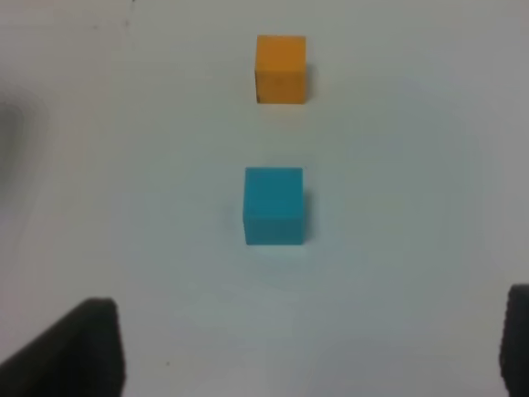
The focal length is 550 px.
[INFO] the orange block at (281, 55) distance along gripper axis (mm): 366
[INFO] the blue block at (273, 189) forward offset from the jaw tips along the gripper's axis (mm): 250
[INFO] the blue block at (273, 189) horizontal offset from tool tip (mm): 5 left
